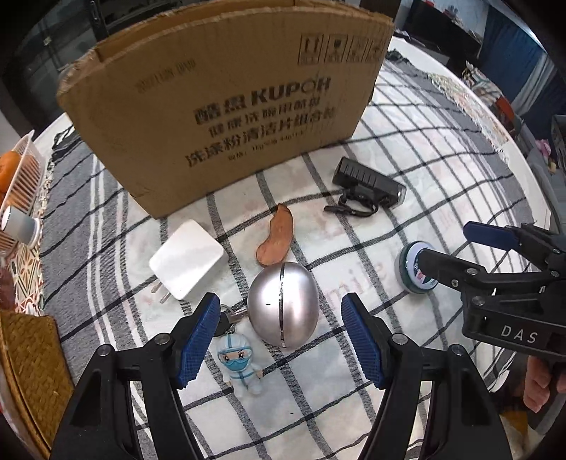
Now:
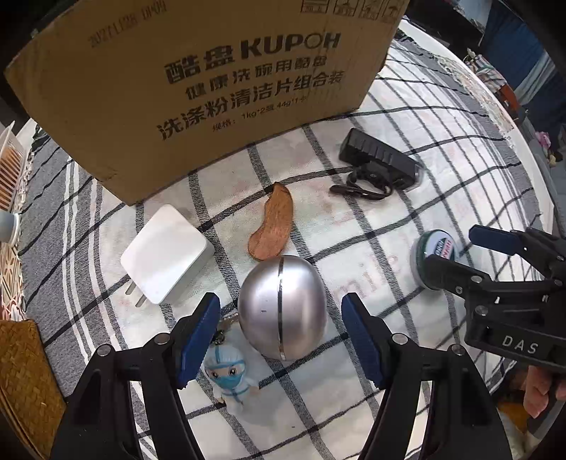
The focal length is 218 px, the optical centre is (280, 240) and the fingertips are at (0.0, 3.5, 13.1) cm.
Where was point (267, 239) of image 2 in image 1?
[272, 249]
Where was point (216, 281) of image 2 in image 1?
[230, 283]
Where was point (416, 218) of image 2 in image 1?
[401, 232]
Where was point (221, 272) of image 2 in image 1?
[234, 276]
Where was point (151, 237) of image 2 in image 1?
[176, 246]
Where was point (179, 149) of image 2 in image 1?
[201, 174]
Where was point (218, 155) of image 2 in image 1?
[232, 180]
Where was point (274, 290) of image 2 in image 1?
[276, 291]
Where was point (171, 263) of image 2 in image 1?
[192, 267]
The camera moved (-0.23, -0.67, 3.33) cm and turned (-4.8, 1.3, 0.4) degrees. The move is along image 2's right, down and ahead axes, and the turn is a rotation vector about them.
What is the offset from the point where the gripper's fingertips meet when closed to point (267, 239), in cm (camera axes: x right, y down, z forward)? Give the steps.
Same point in image 1: (272, 249)
Lens distortion: small
With the camera's turn undone = (272, 249) rotated by (4.8, -1.3, -0.4) degrees = (267, 231)
Shift in y = 231 - 239 = -8 px, too small to triangulate
Depth ~ 13.7 cm
Right of the camera = (x - centre x) * depth / focal length = (267 - 280) * 13.7 / 218 = -0.8 cm
Down from the camera = (y - centre y) * depth / focal length = (239 - 240) * 13.7 / 218 = -0.1 cm
Offset = (right, down, depth) - fingertips = (-0.8, -0.1, 13.7) - (0.0, 3.5, 13.1) = (-0.8, -3.6, 0.6) cm
Is that point where the fingertips would close? no
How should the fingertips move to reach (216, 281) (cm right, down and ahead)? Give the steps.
Same point in image 1: (230, 283)
Lens distortion: small
With the camera's turn undone = (230, 283) rotated by (4.8, -1.3, -0.4) degrees = (226, 265)
Shift in y = 265 - 281 = -16 px
Pixels from centre = 265 - 240 = 25 px
Depth = (focal length * move down - pixels from centre * move ahead) / shift = (218 * (-0.67) - 25 * 3.33) / (-16) = (-146.06 - 83.25) / (-16) = -229.31 / (-16) = 14.3 cm
Right of the camera ~ -4.4 cm
Down from the camera ~ 2.8 cm
Offset = (right, down, depth) - fingertips = (-4.4, 2.8, 14.3) - (0.0, 3.5, 13.1) = (-4.4, -0.7, 1.2) cm
Is that point where the fingertips would close? maybe
